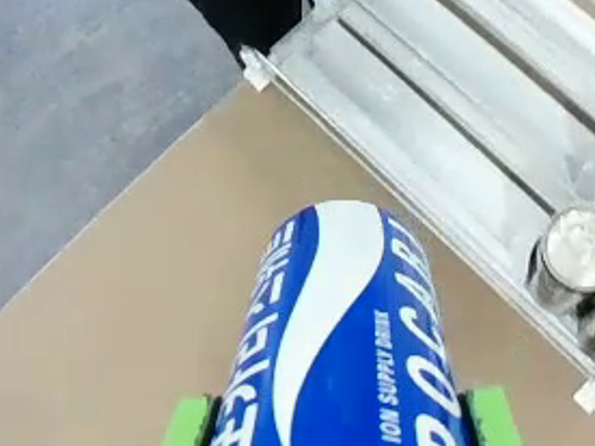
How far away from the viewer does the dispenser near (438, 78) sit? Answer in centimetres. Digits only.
59.5
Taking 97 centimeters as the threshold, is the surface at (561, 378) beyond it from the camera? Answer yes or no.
No.
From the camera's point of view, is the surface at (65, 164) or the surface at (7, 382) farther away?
surface at (65, 164)
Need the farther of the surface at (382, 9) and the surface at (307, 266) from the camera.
surface at (382, 9)
